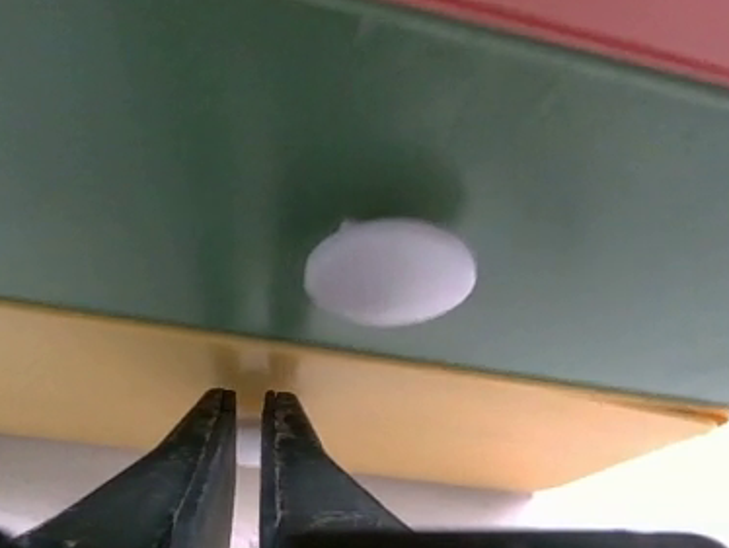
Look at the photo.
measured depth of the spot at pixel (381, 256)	96 mm
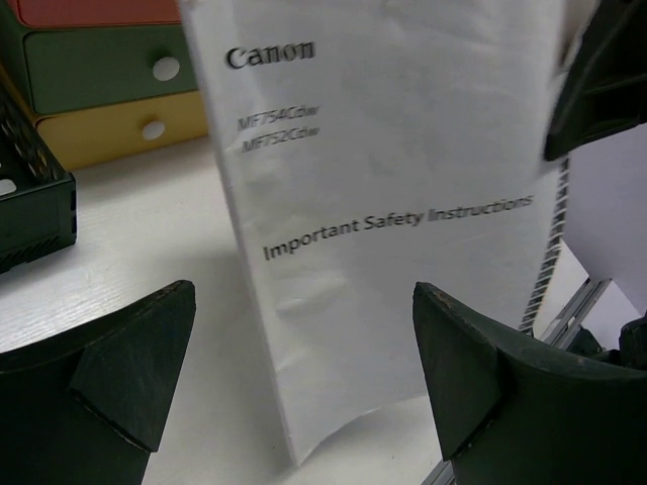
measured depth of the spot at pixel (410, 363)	247 mm
